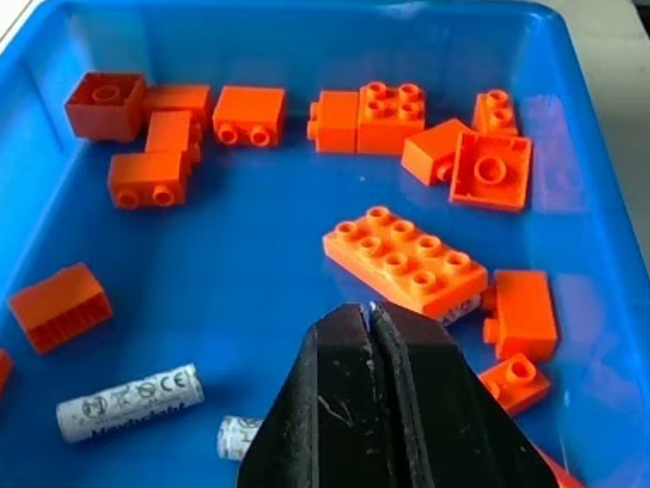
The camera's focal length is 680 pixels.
- Between the spot at (x=516, y=36) and the spot at (x=423, y=325), which is nearer the lens? Answer in a sentence.
- The spot at (x=423, y=325) is nearer the lens.
- Of the two, the spot at (x=384, y=139) and the spot at (x=551, y=94), which is closest to the camera? Tell me briefly.
- The spot at (x=551, y=94), by the look of it.
- I'd like the distance from the camera to the spot at (x=446, y=70). Answer in a sentence.
- The spot at (x=446, y=70) sits about 315 millimetres away.
- Of the two, the spot at (x=567, y=321) and the spot at (x=507, y=69), which one is farther back? Tell me briefly.
- The spot at (x=507, y=69), I'd say.
